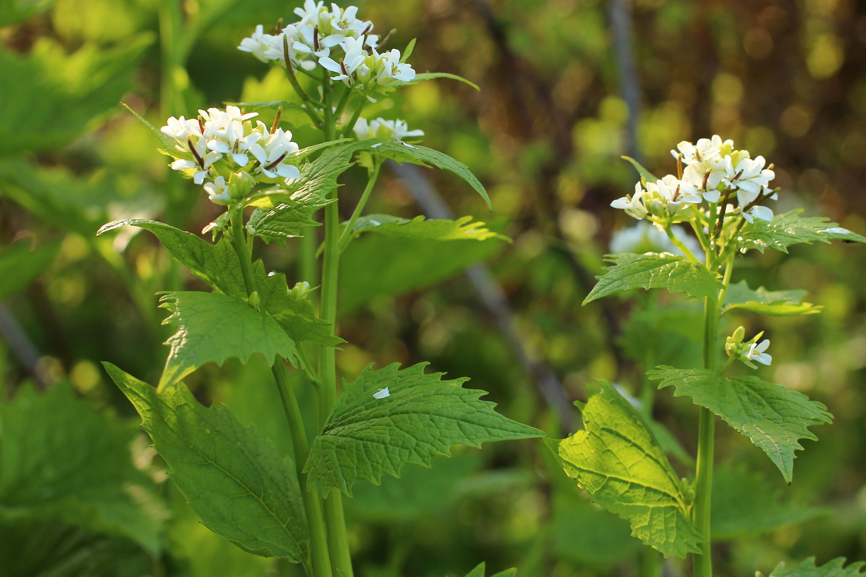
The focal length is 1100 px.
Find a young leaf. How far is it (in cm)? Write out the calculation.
Position in the image: (402, 425)
Endpoints: (312, 448), (540, 431)
Apparent size = √((540 - 312)² + (448 - 431)²) = 229 px
Physical size ≈ 5.6 cm
Distance = focal length × physical size / apparent size = 1100 × 5.6 / 229 = 26.9 cm
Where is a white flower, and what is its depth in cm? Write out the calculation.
Position in the image: (383, 129)
Endpoints: (352, 128), (422, 131)
Apparent size = √((422 - 352)² + (131 - 128)²) = 70 px
Physical size ≈ 2.0 cm
Distance = focal length × physical size / apparent size = 1100 × 2.0 / 70 = 31.4 cm
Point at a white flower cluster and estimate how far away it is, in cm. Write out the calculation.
Position in the image: (331, 36)
Endpoints: (258, 27), (414, 72)
Apparent size = √((414 - 258)² + (72 - 27)²) = 162 px
Physical size ≈ 4.3 cm
Distance = focal length × physical size / apparent size = 1100 × 4.3 / 162 = 29.2 cm
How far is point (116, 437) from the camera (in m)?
0.413
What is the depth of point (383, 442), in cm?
26.5
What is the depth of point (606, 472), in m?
0.292
